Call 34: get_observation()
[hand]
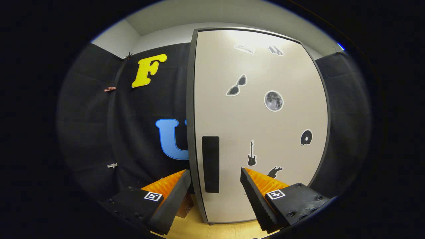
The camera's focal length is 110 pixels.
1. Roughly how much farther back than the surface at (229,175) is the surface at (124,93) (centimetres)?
Around 39.3 centimetres, I think.
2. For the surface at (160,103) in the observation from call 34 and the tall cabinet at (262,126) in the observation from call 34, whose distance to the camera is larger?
I think the surface at (160,103) in the observation from call 34.
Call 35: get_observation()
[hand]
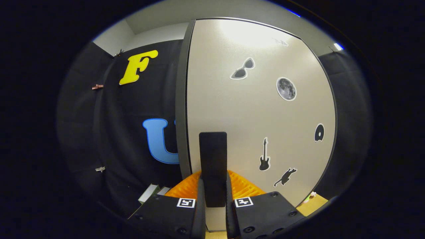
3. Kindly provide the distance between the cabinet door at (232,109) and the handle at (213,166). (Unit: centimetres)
roughly 8.6 centimetres
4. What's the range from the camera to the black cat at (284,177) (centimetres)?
About 15.1 centimetres.
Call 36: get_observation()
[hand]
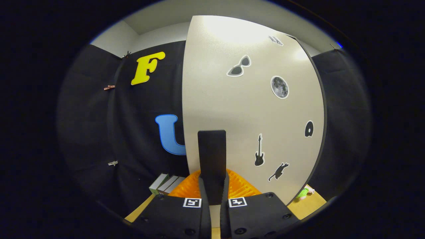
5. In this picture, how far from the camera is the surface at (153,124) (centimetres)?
I'd say 62.5 centimetres.
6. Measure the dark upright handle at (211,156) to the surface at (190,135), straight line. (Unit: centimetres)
Roughly 5.1 centimetres in a straight line.
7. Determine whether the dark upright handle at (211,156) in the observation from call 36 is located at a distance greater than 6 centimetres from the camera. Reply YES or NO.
YES
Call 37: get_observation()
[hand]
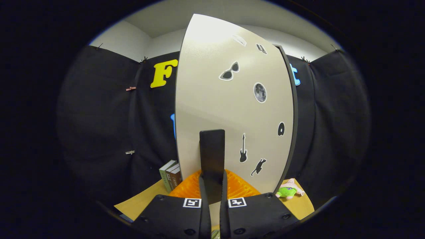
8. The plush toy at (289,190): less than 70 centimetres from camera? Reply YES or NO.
YES
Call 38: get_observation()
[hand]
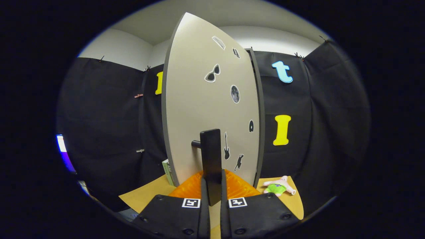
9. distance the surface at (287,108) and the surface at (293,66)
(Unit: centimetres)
Roughly 53.3 centimetres.
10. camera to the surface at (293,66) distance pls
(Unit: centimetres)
Somewhere near 72.5 centimetres.
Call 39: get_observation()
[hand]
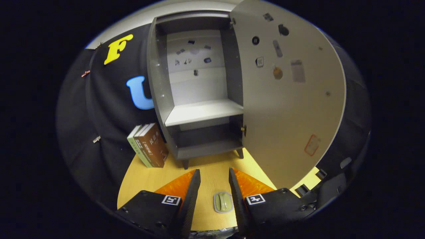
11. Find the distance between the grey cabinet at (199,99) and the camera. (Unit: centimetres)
Its depth is about 66.5 centimetres.
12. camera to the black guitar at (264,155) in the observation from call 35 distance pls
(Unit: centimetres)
Roughly 14.8 centimetres.
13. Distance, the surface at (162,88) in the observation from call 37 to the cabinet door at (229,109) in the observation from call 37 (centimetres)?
I get 81.3 centimetres.
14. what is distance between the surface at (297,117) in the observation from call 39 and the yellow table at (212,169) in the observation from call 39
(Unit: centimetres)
That's roughly 46.7 centimetres.
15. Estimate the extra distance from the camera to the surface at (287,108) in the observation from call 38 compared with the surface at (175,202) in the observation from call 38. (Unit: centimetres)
by 75.8 centimetres
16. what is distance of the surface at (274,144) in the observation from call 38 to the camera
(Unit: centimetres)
Maybe 88.1 centimetres.
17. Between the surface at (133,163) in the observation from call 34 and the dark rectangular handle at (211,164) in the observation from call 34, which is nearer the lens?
Closer: the dark rectangular handle at (211,164) in the observation from call 34
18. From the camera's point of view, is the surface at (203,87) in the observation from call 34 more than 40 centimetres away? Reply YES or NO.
NO
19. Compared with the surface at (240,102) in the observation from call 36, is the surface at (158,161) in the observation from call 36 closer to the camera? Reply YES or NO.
NO
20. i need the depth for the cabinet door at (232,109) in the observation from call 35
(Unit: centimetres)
It's roughly 14.6 centimetres from the lens.
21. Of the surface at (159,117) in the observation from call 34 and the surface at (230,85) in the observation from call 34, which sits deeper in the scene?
The surface at (159,117) in the observation from call 34 is further away.
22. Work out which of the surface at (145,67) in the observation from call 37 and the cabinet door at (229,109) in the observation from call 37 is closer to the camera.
Should be the cabinet door at (229,109) in the observation from call 37.
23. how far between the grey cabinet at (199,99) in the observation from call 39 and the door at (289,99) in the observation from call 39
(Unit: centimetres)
55.1 centimetres or so.
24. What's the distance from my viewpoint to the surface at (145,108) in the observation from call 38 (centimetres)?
About 97.0 centimetres.
